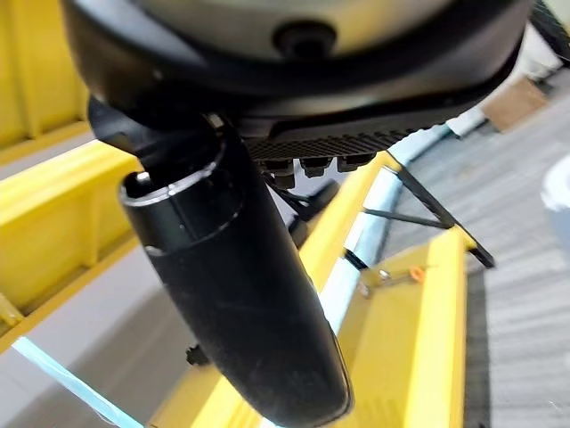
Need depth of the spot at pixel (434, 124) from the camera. Roughly 0.069 m.
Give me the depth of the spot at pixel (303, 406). Roughly 0.085 m.
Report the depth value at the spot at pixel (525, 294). Roughly 0.815 m.
